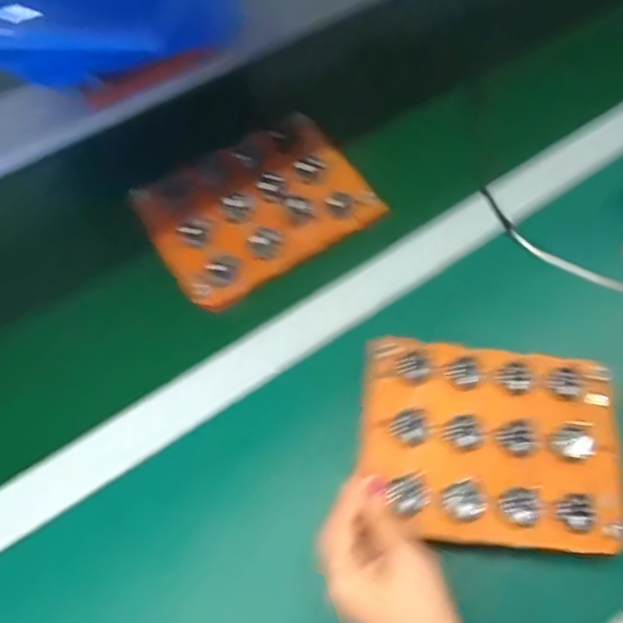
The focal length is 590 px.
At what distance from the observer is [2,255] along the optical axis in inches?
29.60

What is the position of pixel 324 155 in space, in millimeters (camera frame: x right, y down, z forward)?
(17, -153, 584)

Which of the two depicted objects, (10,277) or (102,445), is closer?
(102,445)

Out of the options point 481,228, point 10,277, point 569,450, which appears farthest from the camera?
point 10,277

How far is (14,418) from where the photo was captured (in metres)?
0.791

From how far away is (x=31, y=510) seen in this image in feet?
1.541

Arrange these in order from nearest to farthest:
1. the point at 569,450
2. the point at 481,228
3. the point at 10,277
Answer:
1. the point at 569,450
2. the point at 481,228
3. the point at 10,277

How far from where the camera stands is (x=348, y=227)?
54.8cm

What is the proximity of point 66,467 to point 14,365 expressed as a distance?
35.6 centimetres

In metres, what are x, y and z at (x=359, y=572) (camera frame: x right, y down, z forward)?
(0.032, 0.160, 0.363)

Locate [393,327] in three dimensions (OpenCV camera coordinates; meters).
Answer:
(0.070, 0.013, 0.479)

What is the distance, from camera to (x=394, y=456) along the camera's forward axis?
42.1 centimetres

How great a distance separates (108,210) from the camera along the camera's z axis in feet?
2.499

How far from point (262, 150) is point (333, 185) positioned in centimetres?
7.7

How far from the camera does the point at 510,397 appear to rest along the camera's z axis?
1.441ft

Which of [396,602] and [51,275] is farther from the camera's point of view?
[51,275]

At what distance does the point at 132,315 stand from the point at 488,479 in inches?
22.03

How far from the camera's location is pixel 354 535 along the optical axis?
1.248ft

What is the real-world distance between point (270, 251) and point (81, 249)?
339 millimetres

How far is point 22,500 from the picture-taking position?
0.470 meters

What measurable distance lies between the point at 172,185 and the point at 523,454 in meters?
0.394

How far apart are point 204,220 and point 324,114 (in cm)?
38.1

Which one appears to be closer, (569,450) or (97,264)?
(569,450)
